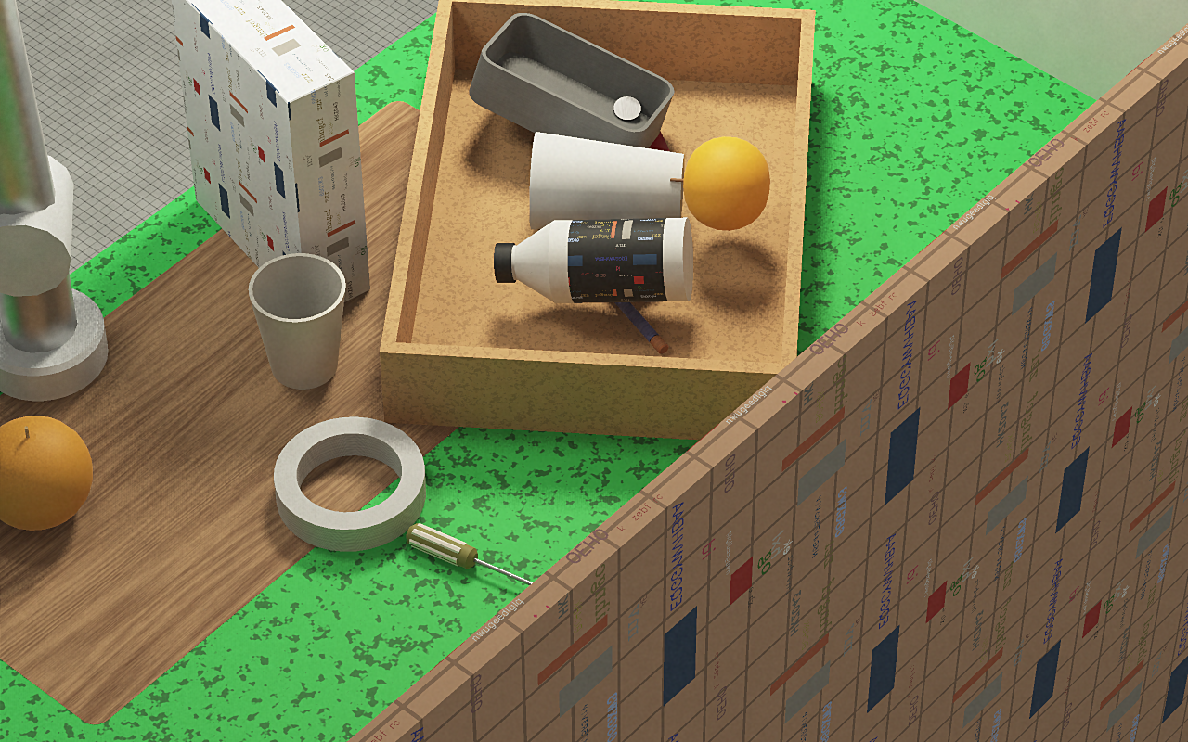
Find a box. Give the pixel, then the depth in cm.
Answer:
(273, 134), 251.8 cm

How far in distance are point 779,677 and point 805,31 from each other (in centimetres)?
65.9

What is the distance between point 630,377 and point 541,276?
0.122m

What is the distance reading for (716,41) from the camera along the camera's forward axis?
2.778m

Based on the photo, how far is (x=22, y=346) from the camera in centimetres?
255.8

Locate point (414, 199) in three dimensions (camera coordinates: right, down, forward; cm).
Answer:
(-13.5, -12.9, 261.2)

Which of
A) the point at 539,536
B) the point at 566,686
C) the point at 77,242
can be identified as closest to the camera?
the point at 566,686

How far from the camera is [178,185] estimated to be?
396.3cm

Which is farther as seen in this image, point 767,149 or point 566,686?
point 767,149

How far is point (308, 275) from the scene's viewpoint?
2571 millimetres

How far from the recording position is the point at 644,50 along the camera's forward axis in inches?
109.88

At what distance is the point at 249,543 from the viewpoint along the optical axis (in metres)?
2.478

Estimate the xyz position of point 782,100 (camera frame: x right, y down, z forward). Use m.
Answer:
(0.152, -0.218, 2.793)

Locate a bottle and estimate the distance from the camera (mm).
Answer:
[603, 261], 2560 mm

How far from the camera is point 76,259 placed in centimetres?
388.2

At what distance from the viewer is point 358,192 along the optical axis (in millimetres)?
2574

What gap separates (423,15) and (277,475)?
5.737ft

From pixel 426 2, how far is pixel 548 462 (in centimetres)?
173.7

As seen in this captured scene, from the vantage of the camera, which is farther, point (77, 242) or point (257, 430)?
point (77, 242)
